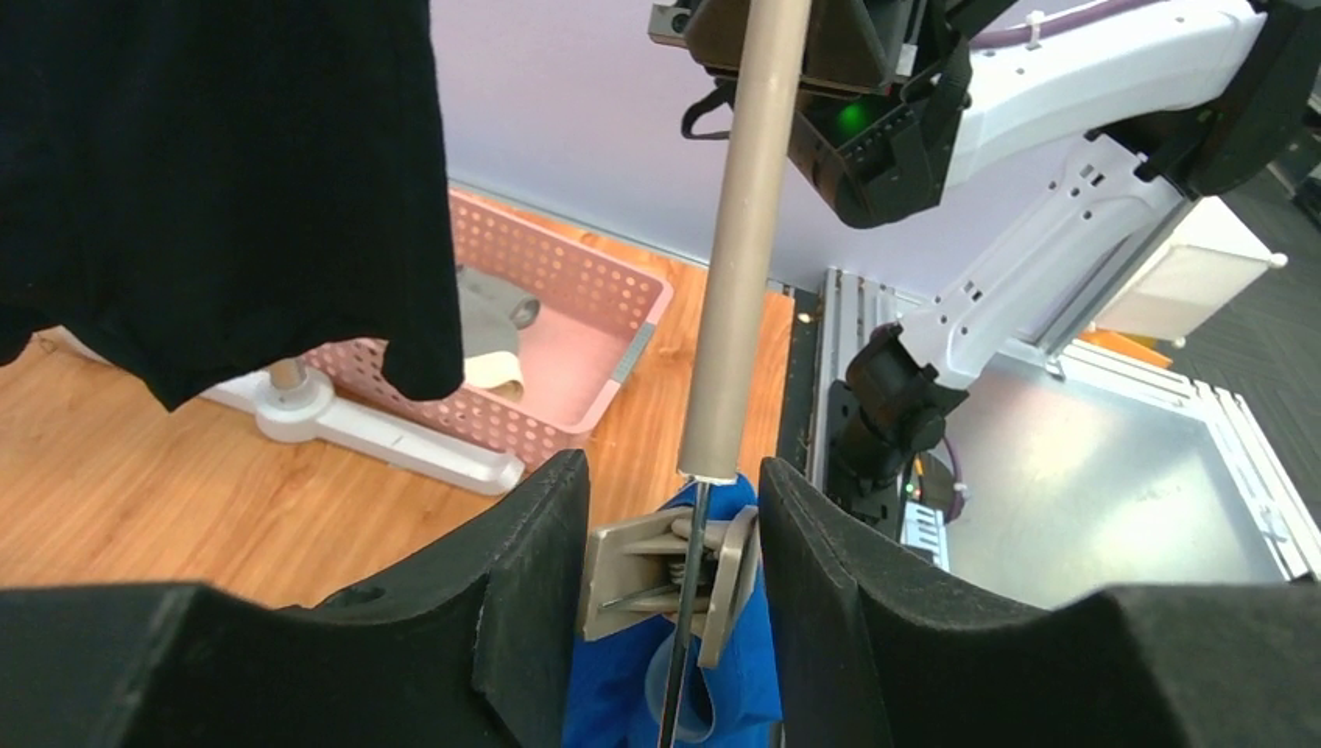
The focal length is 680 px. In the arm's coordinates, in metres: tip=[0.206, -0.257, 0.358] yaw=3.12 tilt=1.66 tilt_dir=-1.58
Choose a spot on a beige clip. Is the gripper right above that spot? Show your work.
Beige clip: at (634, 546)
Spot straight below the gripper: (669, 464)
Error right in the picture ≈ -0.007 m
Error up in the picture ≈ -0.021 m
Picture right, in the arm's axes = (cos(yaw), sin(yaw)) = (cos(3.12), sin(3.12)) = (-1.000, 0.022)
Picture up, in the arm's axes = (-sin(yaw), cos(yaw)) = (-0.022, -1.000)
Move = error right × picture right + error up × picture up = -0.007 × (-1.000, 0.022) + (-0.021) × (-0.022, -1.000) = (0.007, 0.021) m
Target = tip + move = (0.206, -0.257) + (0.007, 0.021) = (0.213, -0.236) m
Length of the move = √(0.007² + 0.021²) = 0.022 m
Lined up (within 0.02 m)? 0.022 ≥ 0.02, so no
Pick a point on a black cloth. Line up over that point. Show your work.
Black cloth: at (226, 201)
Spot straight below the gripper: (669, 464)
Error right in the picture ≈ -0.156 m
Error up in the picture ≈ 0.117 m
Picture right, in the arm's axes = (cos(yaw), sin(yaw)) = (cos(3.12), sin(3.12)) = (-1.000, 0.022)
Picture up, in the arm's axes = (-sin(yaw), cos(yaw)) = (-0.022, -1.000)
Move = error right × picture right + error up × picture up = -0.156 × (-1.000, 0.022) + 0.117 × (-0.022, -1.000) = (0.153, -0.120) m
Target = tip + move = (0.206, -0.257) + (0.153, -0.120) = (0.359, -0.377) m
Length of the move = √(0.153² + (-0.120)²) = 0.194 m
Lined up to begin with (within 0.02 m)? 0.194 ≥ 0.02, so no
